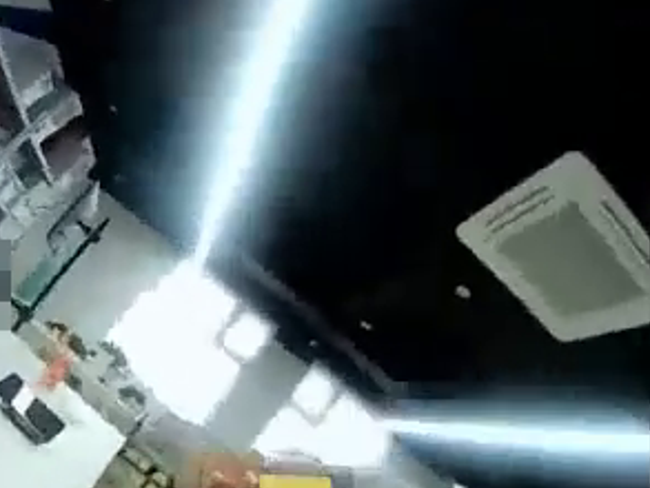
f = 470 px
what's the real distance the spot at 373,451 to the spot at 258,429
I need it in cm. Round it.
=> Roughly 144 cm
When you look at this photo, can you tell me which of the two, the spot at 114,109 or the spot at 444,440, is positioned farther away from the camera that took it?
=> The spot at 444,440
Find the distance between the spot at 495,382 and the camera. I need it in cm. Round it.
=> Roughly 358 cm
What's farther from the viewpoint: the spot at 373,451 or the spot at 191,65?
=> The spot at 373,451
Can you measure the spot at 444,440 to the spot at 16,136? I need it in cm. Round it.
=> Roughly 518 cm
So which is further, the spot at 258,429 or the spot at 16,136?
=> The spot at 258,429
